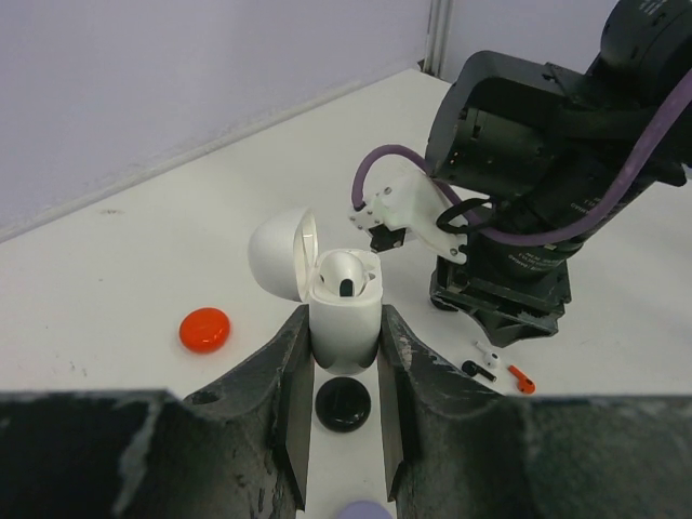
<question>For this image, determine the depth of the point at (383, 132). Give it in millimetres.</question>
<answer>I'd say 705 millimetres.</answer>
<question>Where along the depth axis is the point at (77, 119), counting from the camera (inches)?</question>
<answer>About 20.2 inches.</answer>
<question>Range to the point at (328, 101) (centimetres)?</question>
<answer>Around 77.5 centimetres.</answer>
